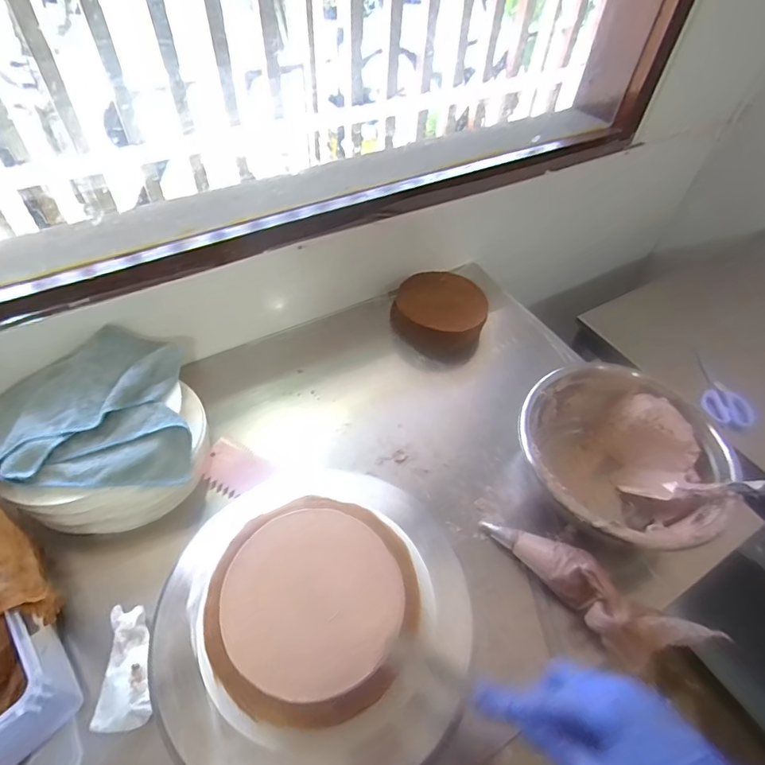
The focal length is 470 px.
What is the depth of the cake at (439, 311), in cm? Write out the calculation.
Endpoints: (389, 317), (487, 317)
Physical size: about 18.0 cm
Size in pixels = 487 - 389 = 98 px
Depth = focal length * physical size / size in pixels = 470 * 18.0 / 98 = 86.3 cm
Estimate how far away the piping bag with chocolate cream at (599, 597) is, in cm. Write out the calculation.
Endpoints: (480, 521), (692, 647)
Physical size: about 29.6 cm
Size in pixels = sqrt((692 - 480)^2 + (647 - 521)^2) = 247 px
Depth = focal length * physical size / size in pixels = 470 * 29.6 / 247 = 56.3 cm
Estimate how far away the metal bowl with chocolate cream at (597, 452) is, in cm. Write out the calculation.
Endpoints: (526, 457), (736, 458)
Physical size: about 29.2 cm
Size in pixels = sqrt((736 - 526)^2 + (458 - 457)^2) = 210 px
Depth = focal length * physical size / size in pixels = 470 * 29.2 / 210 = 65.4 cm
